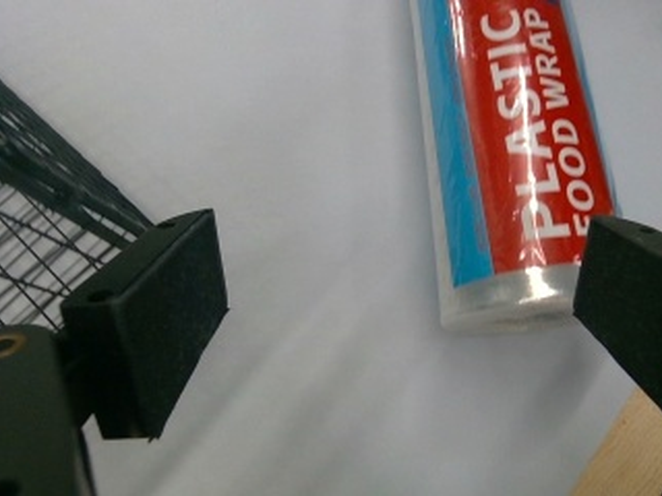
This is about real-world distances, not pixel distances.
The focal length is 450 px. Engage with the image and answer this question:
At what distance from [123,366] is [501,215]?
0.10 meters

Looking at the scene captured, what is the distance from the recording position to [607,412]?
15.3cm

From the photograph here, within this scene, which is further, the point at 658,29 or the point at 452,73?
the point at 658,29

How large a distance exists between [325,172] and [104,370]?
13.8 cm

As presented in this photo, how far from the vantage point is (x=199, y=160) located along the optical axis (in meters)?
0.20

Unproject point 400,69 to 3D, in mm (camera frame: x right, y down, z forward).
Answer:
(33, -84, 207)

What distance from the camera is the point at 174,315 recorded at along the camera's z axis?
8.5cm

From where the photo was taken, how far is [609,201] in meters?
0.12

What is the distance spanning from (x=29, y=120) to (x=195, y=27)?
8.7cm

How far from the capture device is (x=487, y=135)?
131 millimetres

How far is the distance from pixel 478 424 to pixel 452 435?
1.0 cm

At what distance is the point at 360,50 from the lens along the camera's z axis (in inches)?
8.41

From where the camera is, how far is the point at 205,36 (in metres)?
0.23

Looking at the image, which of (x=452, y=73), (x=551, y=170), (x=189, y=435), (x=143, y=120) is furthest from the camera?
(x=143, y=120)

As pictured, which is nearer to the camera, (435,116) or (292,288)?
(435,116)

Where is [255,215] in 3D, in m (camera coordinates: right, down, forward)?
(-0.031, -0.013, 0.193)

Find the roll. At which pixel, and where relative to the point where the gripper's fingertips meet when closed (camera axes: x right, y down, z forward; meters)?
[512, 156], offset (0.033, -0.029, 0.016)

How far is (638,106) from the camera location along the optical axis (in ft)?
0.62
